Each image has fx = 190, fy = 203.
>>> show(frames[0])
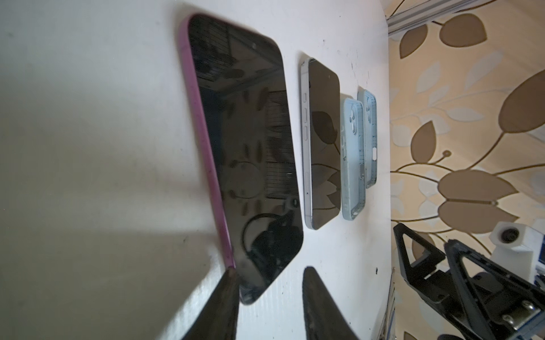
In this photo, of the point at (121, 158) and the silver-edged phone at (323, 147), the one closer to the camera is the point at (121, 158).
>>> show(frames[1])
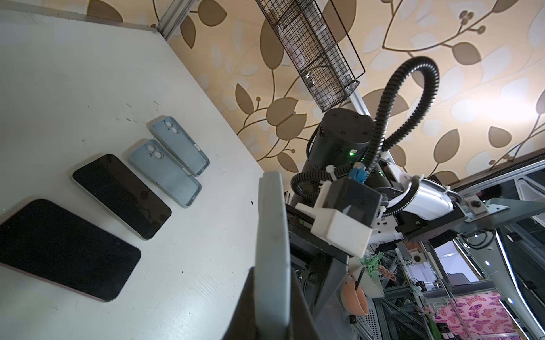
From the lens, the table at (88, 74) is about 371 mm away.
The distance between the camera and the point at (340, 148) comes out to 203 mm.
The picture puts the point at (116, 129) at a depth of 366 mm.
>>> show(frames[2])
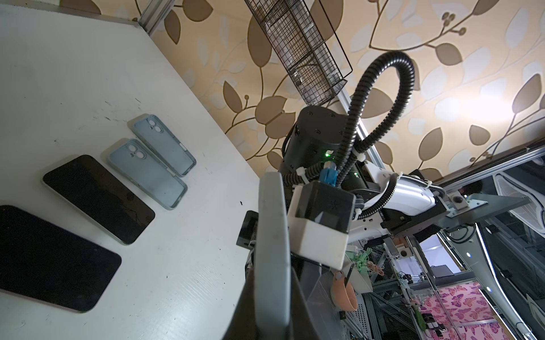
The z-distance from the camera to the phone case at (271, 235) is 68 mm.
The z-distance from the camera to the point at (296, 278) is 77 mm.
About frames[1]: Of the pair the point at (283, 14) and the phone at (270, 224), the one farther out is the point at (283, 14).
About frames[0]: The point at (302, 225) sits 157 mm from the camera.
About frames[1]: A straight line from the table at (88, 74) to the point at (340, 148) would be 490 mm long.
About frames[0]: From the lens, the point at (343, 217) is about 250 mm away.
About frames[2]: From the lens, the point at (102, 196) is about 303 mm away.
